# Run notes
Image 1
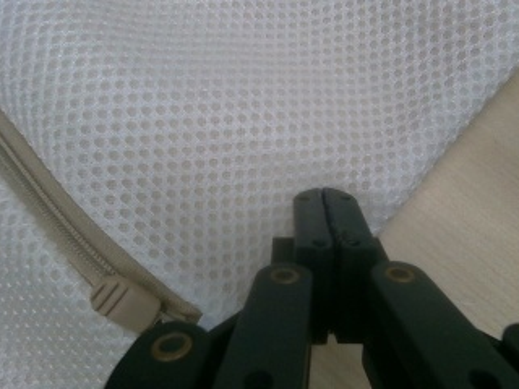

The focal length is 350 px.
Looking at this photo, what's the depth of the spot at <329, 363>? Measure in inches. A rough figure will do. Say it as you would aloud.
four inches

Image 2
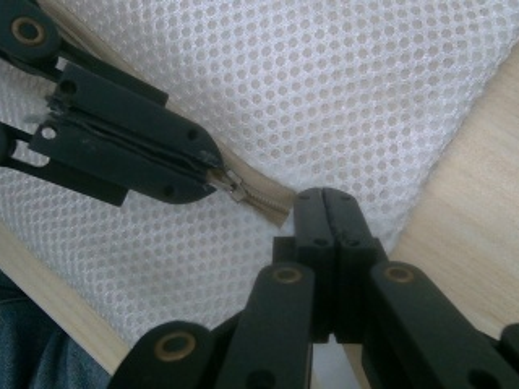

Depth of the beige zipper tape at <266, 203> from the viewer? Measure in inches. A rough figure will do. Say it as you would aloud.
four inches

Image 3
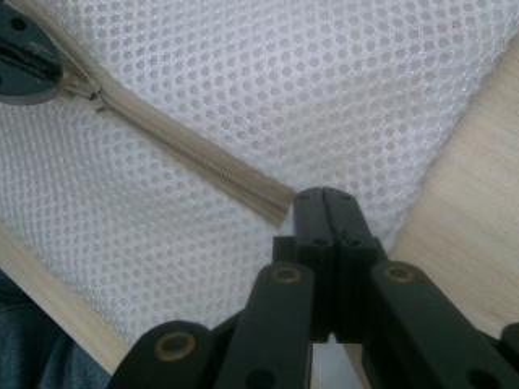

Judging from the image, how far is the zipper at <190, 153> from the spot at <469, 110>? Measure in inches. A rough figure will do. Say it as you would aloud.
four inches

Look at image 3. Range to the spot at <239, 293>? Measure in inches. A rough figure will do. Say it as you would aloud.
four inches

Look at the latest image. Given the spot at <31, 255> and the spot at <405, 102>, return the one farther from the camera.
the spot at <31, 255>

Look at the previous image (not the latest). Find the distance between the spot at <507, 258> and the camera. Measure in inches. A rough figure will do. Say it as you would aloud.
four inches

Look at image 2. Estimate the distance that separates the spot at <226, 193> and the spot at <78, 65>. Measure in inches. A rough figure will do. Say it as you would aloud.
two inches

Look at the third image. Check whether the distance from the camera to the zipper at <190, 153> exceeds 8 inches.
no

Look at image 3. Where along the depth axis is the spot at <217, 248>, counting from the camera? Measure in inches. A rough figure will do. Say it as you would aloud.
five inches

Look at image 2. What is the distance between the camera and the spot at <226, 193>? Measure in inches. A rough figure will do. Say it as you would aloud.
five inches

